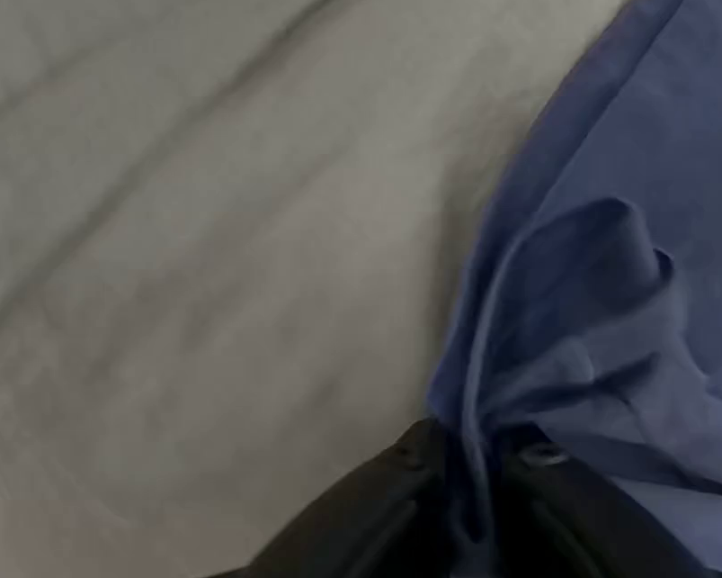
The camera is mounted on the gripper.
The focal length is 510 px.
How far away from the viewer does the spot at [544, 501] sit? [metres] 0.076
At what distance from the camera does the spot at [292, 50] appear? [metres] 0.097
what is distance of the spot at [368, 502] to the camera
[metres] 0.081
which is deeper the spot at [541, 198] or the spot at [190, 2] spot at [541, 198]
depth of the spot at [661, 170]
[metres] 0.130
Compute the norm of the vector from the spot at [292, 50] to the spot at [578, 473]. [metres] 0.097
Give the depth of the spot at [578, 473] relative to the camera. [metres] 0.080
